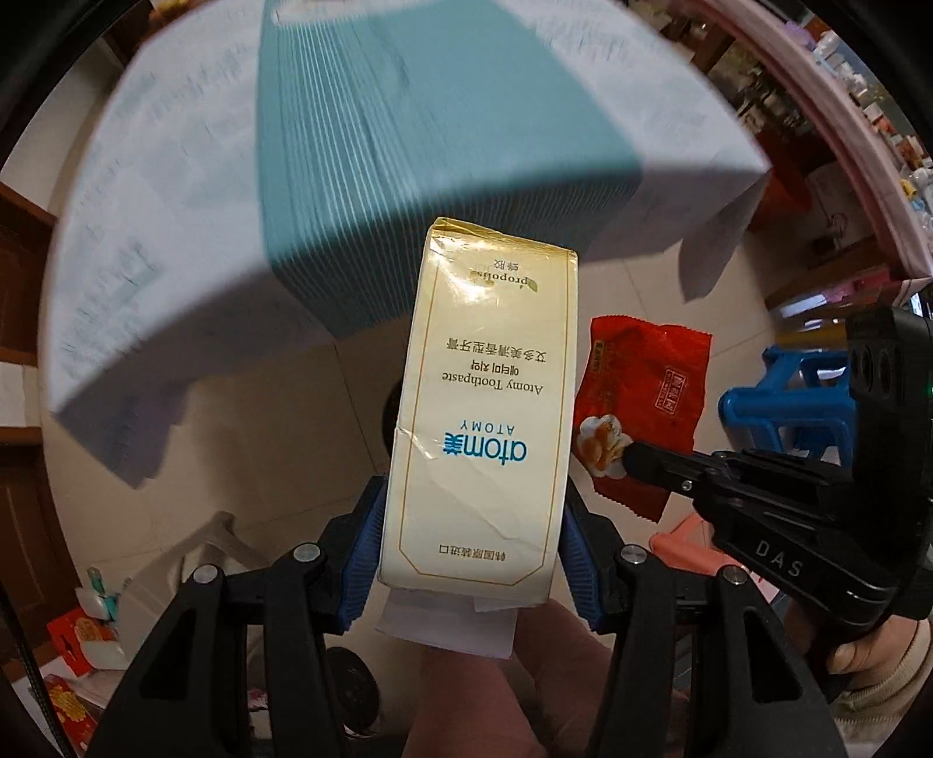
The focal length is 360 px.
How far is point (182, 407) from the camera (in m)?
0.282
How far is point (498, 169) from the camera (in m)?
0.163
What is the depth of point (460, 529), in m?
0.093
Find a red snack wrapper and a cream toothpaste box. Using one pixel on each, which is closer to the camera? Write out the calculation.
Red snack wrapper: at (642, 396), depth ≈ 15.5 cm
Cream toothpaste box: at (478, 409), depth ≈ 9.7 cm
Compare the depths: 9.7 < 15.5
Closer: cream toothpaste box
